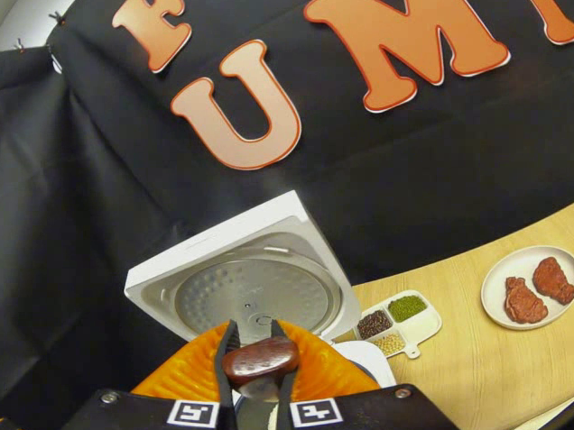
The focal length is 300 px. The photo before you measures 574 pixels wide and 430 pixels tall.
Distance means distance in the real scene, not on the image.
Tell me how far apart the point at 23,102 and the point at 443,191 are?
49.40 inches

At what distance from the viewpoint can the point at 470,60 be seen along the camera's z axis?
45.1cm

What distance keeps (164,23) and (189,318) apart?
79.9cm

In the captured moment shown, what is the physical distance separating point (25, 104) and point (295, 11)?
854 millimetres

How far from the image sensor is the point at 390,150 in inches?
24.89

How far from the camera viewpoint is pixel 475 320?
0.418 metres

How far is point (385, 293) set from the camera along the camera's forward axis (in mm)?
645

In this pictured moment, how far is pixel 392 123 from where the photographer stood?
59.6cm

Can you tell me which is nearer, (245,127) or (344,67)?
(344,67)

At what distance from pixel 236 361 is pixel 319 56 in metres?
0.653

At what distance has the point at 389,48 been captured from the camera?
49.5cm

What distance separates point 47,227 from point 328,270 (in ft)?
2.263

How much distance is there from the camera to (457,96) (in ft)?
1.674

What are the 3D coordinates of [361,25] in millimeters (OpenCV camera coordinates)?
(176, -452, 480)

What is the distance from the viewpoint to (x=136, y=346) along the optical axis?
644mm

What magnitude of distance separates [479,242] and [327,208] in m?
0.466

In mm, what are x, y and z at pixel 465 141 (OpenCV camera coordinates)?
(422, -183, 562)

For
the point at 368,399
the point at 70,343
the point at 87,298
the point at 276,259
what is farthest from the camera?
the point at 87,298

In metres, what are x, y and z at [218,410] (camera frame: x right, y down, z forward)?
(-0.018, 0.068, 0.066)

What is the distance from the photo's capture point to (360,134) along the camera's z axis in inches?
24.96

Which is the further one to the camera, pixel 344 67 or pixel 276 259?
pixel 344 67

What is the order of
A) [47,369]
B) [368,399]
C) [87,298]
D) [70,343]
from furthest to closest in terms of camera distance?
[87,298], [70,343], [47,369], [368,399]

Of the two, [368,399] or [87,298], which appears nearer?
[368,399]
